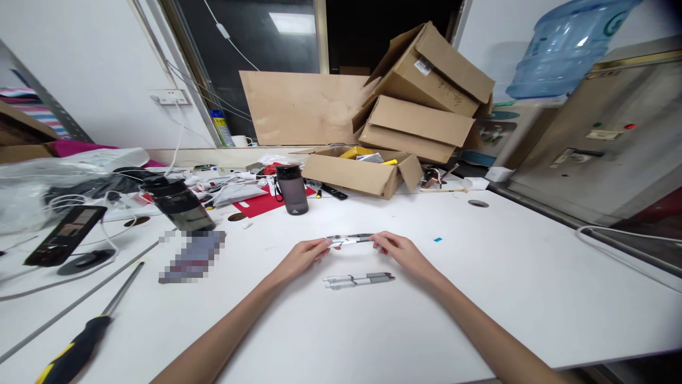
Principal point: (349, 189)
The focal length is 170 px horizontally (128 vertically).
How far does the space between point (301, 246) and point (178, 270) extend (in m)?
0.291

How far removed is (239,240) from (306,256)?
0.266 m

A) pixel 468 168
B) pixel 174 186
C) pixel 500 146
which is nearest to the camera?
pixel 174 186

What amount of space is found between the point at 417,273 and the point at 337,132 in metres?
1.085

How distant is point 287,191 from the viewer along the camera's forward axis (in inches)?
20.55

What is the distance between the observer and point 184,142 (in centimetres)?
96.9

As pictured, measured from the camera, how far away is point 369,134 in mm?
802

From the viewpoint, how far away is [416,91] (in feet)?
2.273

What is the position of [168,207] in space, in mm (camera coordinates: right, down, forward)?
(-448, 60, 414)

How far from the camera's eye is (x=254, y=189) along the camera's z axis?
2.265ft

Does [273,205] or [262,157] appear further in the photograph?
[262,157]

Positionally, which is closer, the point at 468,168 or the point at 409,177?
the point at 409,177

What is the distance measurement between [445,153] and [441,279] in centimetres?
72.8

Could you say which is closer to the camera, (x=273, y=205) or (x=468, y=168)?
(x=273, y=205)

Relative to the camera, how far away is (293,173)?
0.487 meters

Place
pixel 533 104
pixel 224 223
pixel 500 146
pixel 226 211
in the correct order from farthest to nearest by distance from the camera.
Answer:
pixel 500 146, pixel 533 104, pixel 226 211, pixel 224 223

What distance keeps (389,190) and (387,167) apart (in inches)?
5.15

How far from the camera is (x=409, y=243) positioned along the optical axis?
340mm

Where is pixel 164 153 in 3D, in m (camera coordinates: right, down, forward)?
(-1.192, -0.308, 1.082)

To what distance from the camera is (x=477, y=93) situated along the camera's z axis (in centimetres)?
72.3

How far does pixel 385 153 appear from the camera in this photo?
86.2 cm

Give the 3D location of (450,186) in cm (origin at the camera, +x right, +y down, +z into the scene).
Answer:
(48.9, -1.8, 80.2)

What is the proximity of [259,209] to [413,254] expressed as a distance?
1.794 ft
